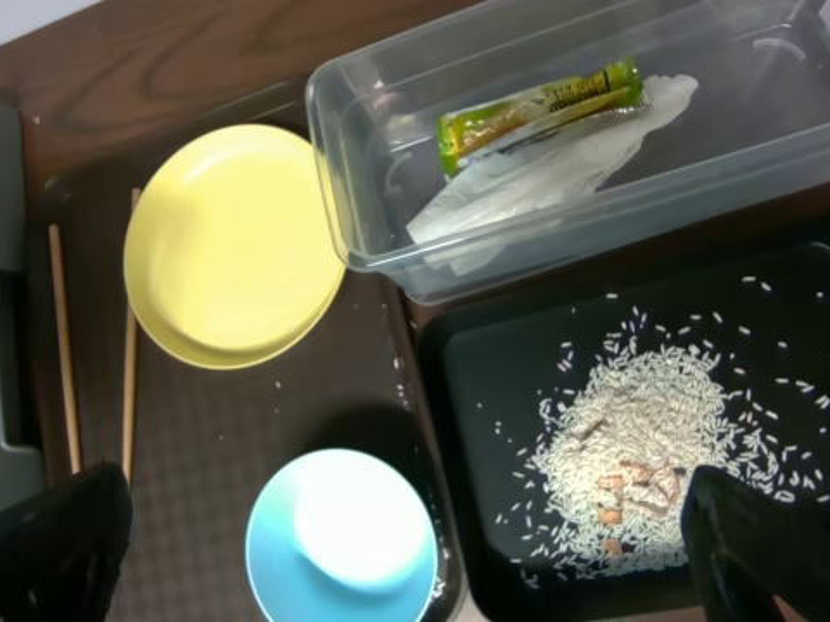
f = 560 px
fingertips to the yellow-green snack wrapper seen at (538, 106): 0.33 meters
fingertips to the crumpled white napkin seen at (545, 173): 0.30 meters
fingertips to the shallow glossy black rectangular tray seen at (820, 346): 0.34 meters
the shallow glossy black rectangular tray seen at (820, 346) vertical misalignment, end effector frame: down 0.08 meters
